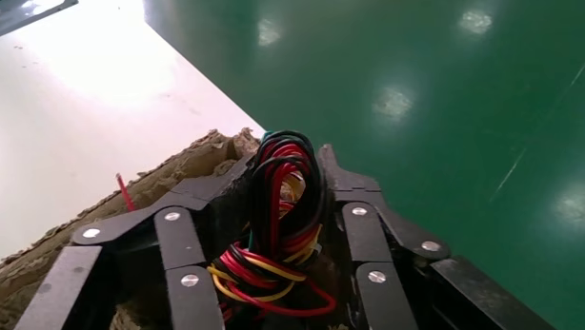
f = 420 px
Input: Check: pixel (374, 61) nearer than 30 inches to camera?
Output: No.
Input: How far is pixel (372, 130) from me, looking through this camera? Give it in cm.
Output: Roughly 144.8 centimetres.
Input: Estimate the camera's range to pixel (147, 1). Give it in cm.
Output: It's 201.5 centimetres away.
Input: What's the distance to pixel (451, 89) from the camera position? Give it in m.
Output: The depth is 1.546 metres.
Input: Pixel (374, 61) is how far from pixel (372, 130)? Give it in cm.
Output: 37.2 centimetres or so.
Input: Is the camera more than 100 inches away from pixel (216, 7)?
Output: No.
